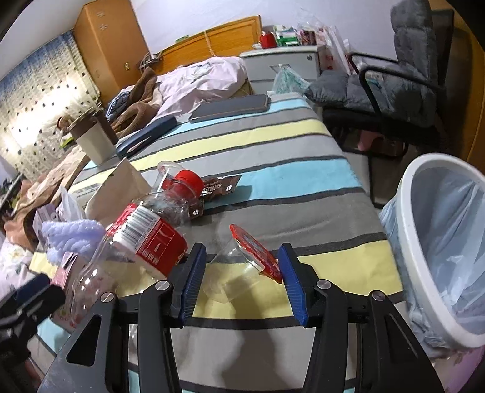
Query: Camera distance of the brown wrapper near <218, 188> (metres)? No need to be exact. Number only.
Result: 0.18
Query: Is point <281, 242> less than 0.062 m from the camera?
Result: no
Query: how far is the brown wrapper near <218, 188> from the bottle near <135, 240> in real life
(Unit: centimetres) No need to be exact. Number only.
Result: 10
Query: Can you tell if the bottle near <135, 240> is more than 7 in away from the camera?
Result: no
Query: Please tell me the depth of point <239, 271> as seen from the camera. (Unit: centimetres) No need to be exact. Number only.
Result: 13
